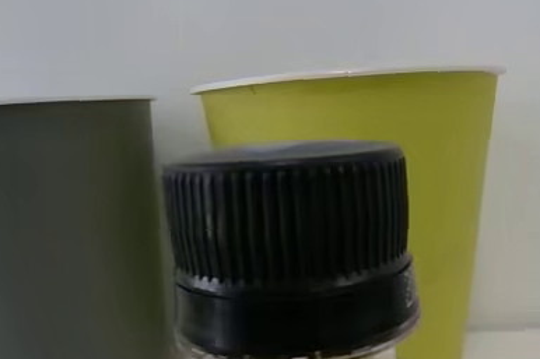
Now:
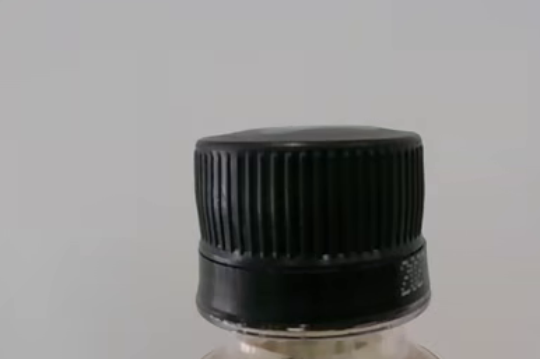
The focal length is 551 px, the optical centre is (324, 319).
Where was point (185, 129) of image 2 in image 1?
out of view
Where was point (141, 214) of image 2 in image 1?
out of view
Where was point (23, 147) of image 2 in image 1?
out of view
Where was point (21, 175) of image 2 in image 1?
out of view
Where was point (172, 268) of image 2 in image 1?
out of view
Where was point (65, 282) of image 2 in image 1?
out of view
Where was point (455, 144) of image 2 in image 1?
out of view
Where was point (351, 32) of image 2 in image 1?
out of view
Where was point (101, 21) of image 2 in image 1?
out of view
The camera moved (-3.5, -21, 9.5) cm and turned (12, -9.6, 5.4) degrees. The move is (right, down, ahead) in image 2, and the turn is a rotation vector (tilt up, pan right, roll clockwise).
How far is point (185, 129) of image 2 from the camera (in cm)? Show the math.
Same point in image 1: out of view, so can't triangulate
Depth ~ 35.9 cm
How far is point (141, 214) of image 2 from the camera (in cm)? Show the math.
Same point in image 1: out of view, so can't triangulate
Depth ~ 37.4 cm
